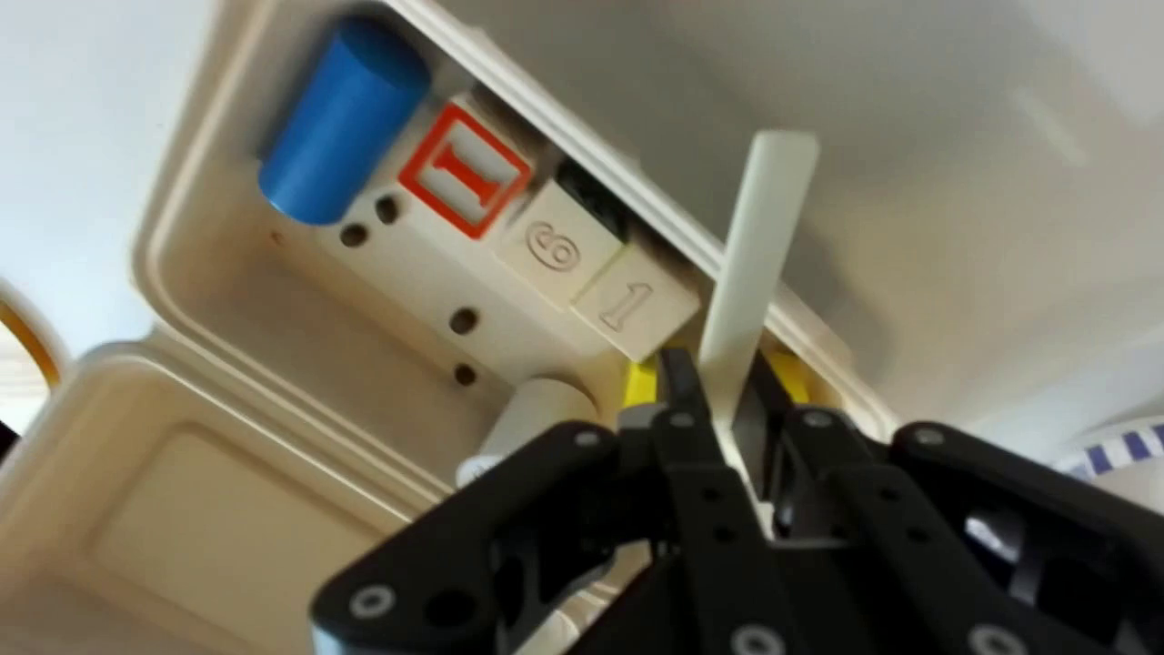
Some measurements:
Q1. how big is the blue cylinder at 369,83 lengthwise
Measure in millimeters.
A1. 66 millimeters

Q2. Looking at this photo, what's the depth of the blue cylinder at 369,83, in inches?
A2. 7.4 inches

